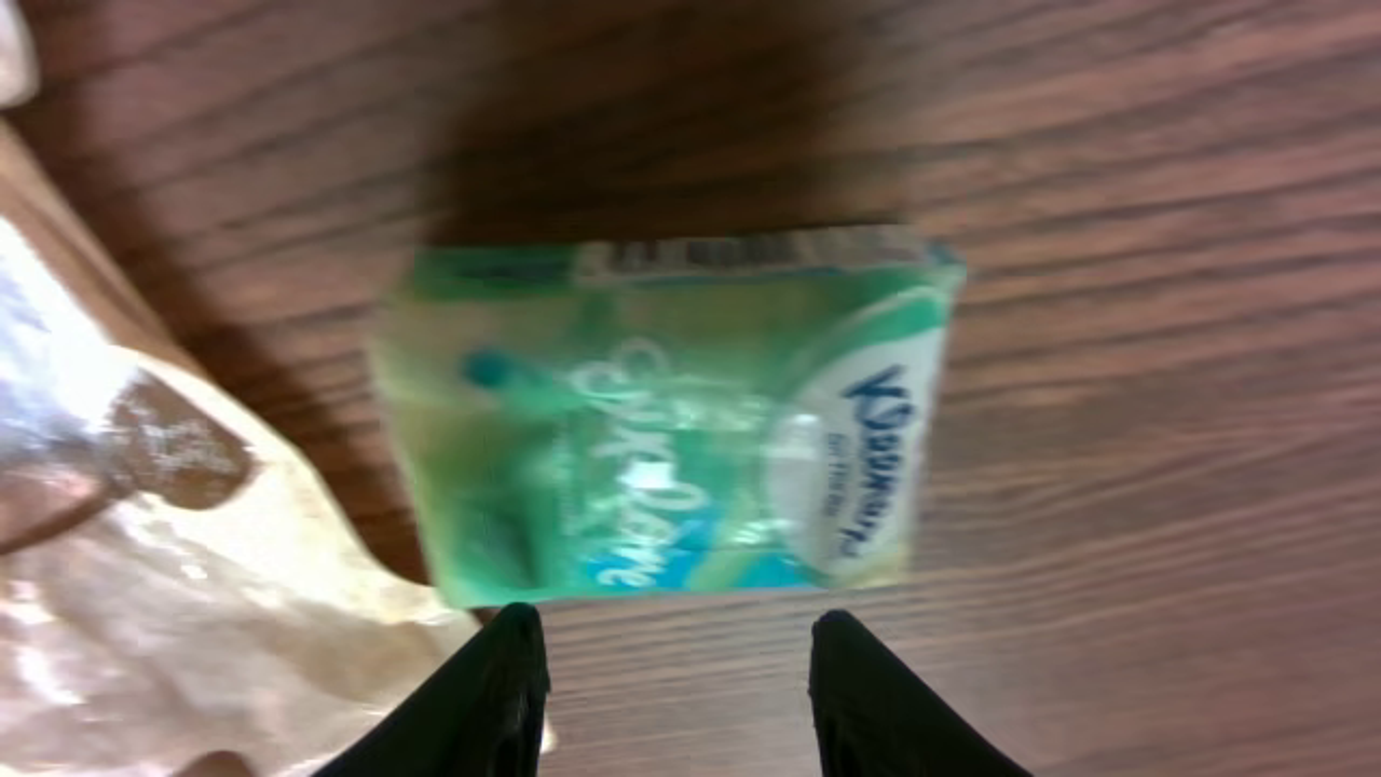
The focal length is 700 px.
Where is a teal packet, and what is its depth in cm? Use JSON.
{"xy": [659, 398], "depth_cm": 8.8}
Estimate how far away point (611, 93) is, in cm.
9.7
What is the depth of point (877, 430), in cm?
9.1
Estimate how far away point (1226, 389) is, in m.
0.121
